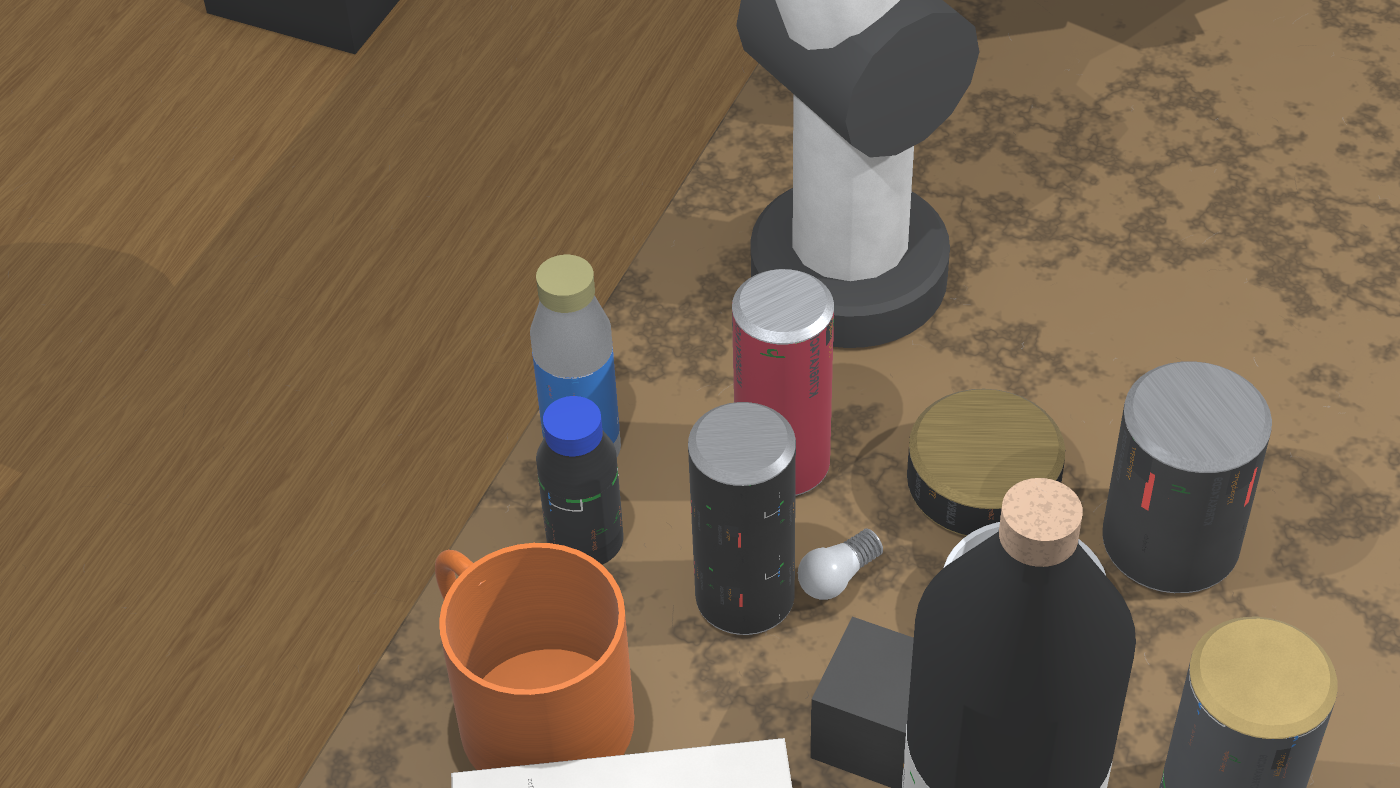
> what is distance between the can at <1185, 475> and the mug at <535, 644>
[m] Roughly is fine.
Estimated: 0.34 m.
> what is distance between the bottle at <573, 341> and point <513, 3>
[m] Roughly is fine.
Estimated: 1.40 m.
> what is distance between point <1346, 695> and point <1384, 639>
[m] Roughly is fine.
Estimated: 0.04 m.
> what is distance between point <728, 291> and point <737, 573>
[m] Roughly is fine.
Estimated: 0.26 m.
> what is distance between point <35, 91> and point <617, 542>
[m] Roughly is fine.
Estimated: 1.46 m.
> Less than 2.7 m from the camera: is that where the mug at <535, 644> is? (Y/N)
Y
